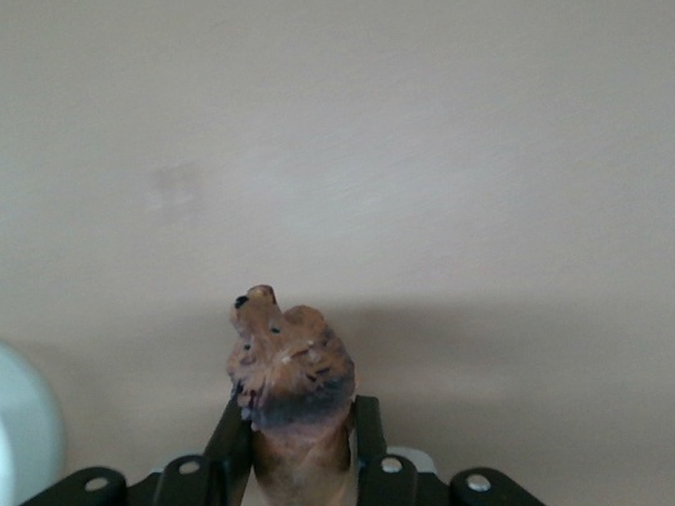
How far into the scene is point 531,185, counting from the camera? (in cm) 23.8
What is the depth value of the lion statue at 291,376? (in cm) 13.0
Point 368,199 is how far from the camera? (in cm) 24.1
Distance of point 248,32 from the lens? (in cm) 24.2
